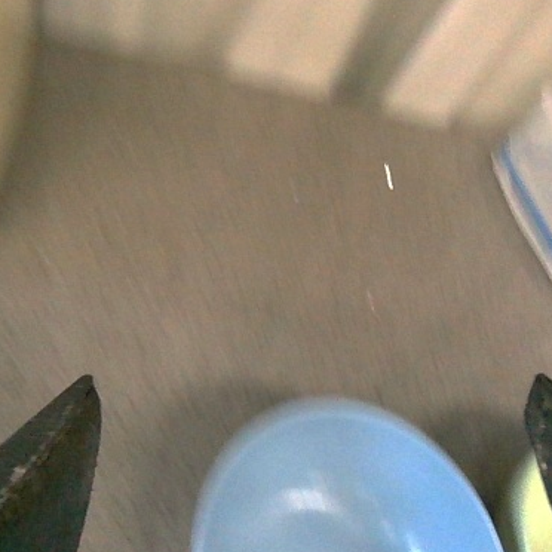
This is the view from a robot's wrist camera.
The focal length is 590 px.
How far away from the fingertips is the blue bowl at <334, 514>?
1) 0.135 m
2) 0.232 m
2
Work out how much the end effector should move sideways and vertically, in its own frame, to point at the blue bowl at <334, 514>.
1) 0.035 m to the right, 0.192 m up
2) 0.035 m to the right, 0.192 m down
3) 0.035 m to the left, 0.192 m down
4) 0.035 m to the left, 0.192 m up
2
